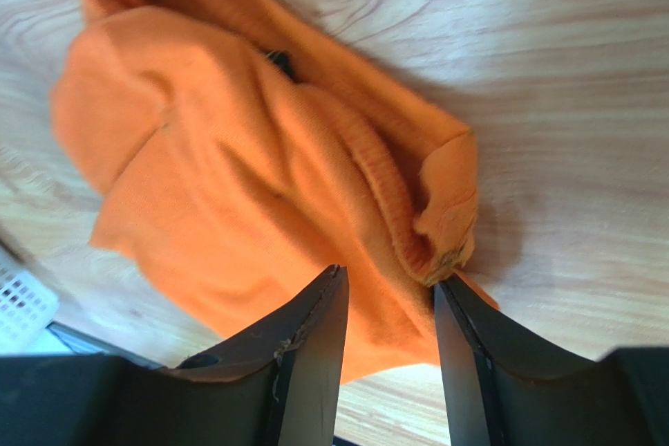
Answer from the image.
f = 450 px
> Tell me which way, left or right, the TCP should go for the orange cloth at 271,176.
left
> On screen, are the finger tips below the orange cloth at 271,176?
yes
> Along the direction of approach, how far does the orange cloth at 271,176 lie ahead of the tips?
1.2 inches
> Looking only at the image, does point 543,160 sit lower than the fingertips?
no
